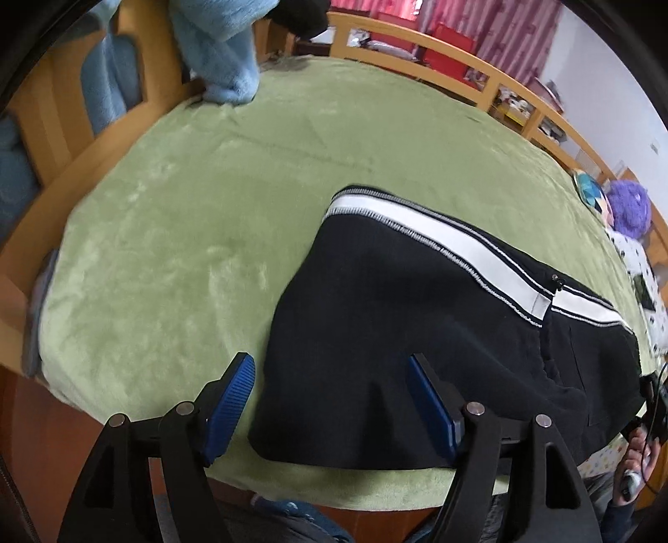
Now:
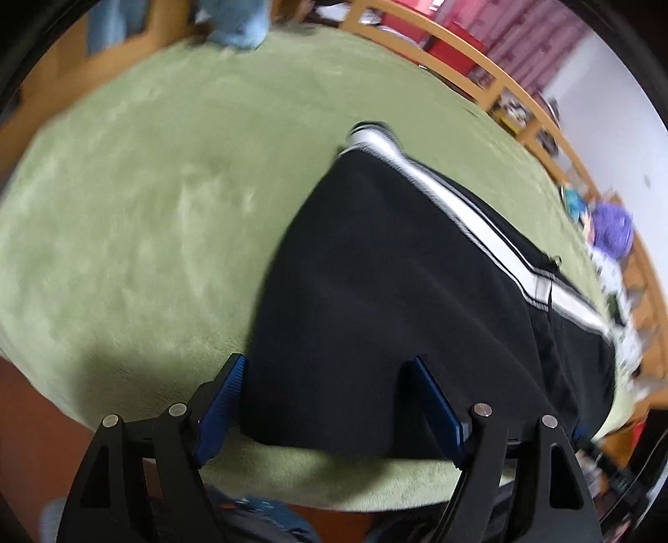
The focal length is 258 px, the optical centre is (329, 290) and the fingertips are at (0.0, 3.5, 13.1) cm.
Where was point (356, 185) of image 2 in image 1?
[343, 242]
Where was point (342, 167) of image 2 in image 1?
[328, 230]
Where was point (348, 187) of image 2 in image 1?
[336, 245]
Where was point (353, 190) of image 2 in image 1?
[341, 246]
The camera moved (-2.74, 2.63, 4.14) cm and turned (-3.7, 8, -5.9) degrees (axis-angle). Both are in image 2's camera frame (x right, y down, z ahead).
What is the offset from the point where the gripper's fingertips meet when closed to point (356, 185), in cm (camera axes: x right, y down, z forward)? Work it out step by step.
Match in image 1: (343, 242)
Lens distortion: too large to triangulate
Depth ≈ 16.9 cm
Right of the camera ≈ 1.9 cm
Down from the camera ≈ -7.3 cm
Offset = (right, down, depth) - fingertips = (1.9, -7.3, 16.9) - (0.0, 3.5, 13.1) = (1.9, -10.8, 3.8) cm
Would the fingertips close on that exact spot? no
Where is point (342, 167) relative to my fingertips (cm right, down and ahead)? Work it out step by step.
Match in image 1: (328, 230)
Lens distortion: too large to triangulate
Depth ≈ 17.8 cm
Right of the camera ≈ 0.9 cm
Down from the camera ≈ -9.3 cm
Offset = (right, down, depth) - fingertips = (0.9, -9.3, 17.8) - (0.0, 3.5, 13.1) = (0.9, -12.8, 4.7) cm
Would the fingertips close on that exact spot? no
